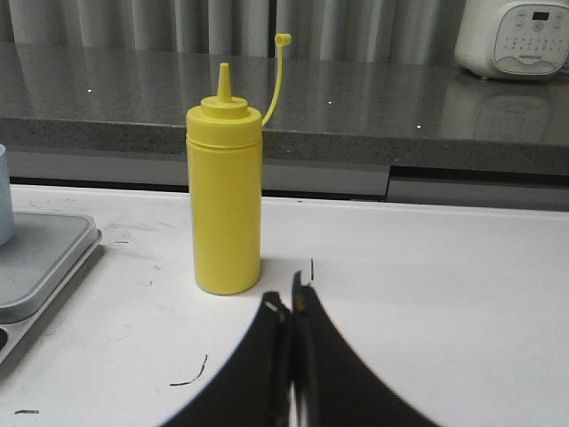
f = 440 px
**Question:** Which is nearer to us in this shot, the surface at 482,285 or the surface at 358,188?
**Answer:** surface at 482,285

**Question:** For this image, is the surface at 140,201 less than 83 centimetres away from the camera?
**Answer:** yes

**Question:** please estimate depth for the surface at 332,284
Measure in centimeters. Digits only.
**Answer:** 42.9

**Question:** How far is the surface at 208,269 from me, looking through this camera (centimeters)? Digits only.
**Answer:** 39.3

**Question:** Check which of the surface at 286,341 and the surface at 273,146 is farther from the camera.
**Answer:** surface at 273,146

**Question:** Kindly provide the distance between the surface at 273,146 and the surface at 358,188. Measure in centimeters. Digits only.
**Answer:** 13.1

